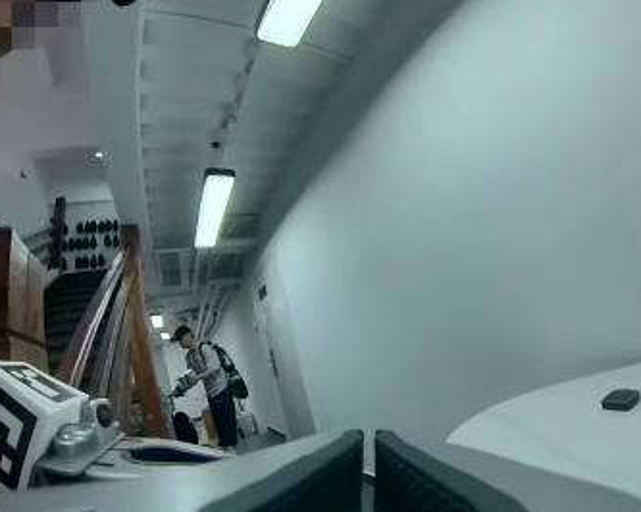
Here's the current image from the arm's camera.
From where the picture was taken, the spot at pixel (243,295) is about 4.08 m away.
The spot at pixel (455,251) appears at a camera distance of 1.08 m.
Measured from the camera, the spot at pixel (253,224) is 3.37 m away.
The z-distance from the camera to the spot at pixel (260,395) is 3.96 m.
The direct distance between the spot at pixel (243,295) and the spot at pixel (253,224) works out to 1.19 m.
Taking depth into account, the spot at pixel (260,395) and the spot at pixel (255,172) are 3.08 m apart.
